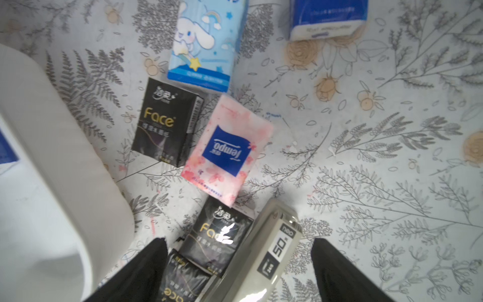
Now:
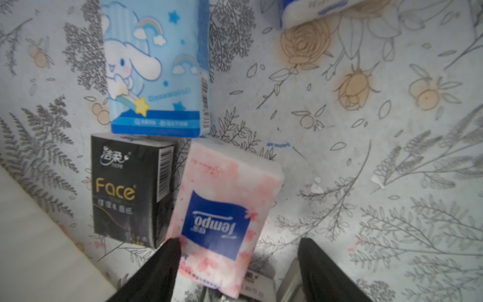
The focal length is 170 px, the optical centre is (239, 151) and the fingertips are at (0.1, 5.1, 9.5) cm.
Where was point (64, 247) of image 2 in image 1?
[94, 161]
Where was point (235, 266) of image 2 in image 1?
[235, 181]
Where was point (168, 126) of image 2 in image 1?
[209, 81]
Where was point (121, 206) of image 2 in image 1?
[160, 130]
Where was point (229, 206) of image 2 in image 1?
[239, 138]
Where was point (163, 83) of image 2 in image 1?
[213, 52]
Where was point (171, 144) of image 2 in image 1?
[203, 97]
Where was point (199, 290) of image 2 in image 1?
[196, 215]
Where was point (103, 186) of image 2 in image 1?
[150, 114]
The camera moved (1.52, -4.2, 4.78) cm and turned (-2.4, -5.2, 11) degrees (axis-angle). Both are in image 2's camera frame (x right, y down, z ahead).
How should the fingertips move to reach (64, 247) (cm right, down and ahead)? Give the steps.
In image 1: (94, 161)
Lens distortion: small
Without the rotation = (94, 161) rotated by (2.4, 5.2, -11) degrees = (123, 178)
Disparity in y = 178 - 247 = -69 px
Pixels from centre = 178 - 151 = 27 px
Depth = (focal length * move down - pixels from centre * move ahead) / disparity = (170 * (-4.2) - 27 * 4.78) / (-69) = (-714 - 129.06) / (-69) = -843.06 / (-69) = 12.2 cm
Right of the camera ≈ -12.6 cm
Down from the camera ≈ 6.5 cm
Offset = (right, down, depth) - fingertips = (-12.6, 6.5, 12.2) - (0.1, 5.1, 9.5) = (-12.7, 1.4, 2.7) cm
If I closed now, would that point be between the fingertips? no
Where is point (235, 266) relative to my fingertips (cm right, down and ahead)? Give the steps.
In image 1: (235, 181)
Lens distortion: small
Without the rotation = (235, 181) rotated by (2.4, 5.2, -11) degrees = (255, 173)
Disparity in y = 173 - 266 = -93 px
Pixels from centre = 173 - 151 = 22 px
Depth = (focal length * move down - pixels from centre * move ahead) / disparity = (170 * (-4.2) - 22 * 4.78) / (-93) = (-714 - 105.16) / (-93) = -819.16 / (-93) = 8.8 cm
Right of the camera ≈ -0.2 cm
Down from the camera ≈ 5.6 cm
Offset = (right, down, depth) - fingertips = (-0.2, 5.6, 8.8) - (0.1, 5.1, 9.5) = (-0.3, 0.5, -0.7) cm
If I closed now, would that point be between the fingertips? yes
